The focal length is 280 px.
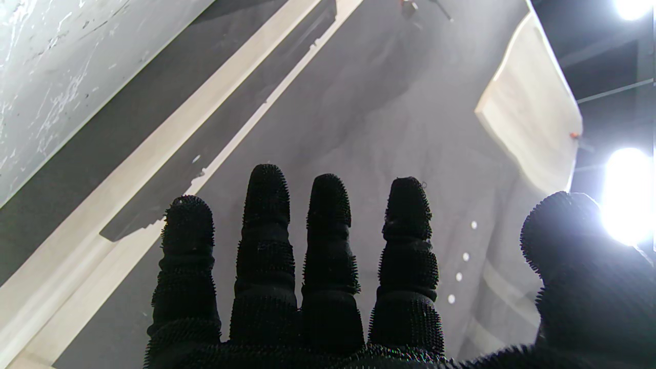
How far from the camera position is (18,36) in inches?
7.45

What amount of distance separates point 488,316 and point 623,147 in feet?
8.671

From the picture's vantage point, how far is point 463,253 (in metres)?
0.702

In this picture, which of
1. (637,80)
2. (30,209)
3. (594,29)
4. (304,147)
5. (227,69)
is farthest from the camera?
(594,29)

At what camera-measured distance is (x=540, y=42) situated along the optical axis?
957 millimetres

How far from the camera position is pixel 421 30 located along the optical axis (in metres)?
0.679

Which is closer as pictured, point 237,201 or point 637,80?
point 237,201

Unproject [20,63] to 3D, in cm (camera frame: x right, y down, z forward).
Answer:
(-23.0, -9.4, 20.7)

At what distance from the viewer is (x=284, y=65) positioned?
50.6cm

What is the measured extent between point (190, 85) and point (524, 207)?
36.88 inches

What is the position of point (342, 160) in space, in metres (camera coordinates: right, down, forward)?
(0.037, -0.054, 0.555)

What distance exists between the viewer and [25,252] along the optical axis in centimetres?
32.1

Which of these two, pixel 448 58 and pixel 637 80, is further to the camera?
pixel 637 80

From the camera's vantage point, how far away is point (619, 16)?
2467 mm

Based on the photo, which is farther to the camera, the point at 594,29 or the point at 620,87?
the point at 594,29

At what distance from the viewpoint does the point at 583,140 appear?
42.59 inches

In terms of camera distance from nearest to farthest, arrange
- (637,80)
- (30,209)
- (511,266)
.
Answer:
(30,209)
(511,266)
(637,80)

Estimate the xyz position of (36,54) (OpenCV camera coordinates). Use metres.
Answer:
(-0.225, -0.104, 0.215)

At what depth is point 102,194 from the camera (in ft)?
1.194

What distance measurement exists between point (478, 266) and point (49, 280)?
83.6cm

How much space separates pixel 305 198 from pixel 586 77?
3.418 meters

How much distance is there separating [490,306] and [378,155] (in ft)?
1.708

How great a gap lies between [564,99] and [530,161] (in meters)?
0.361
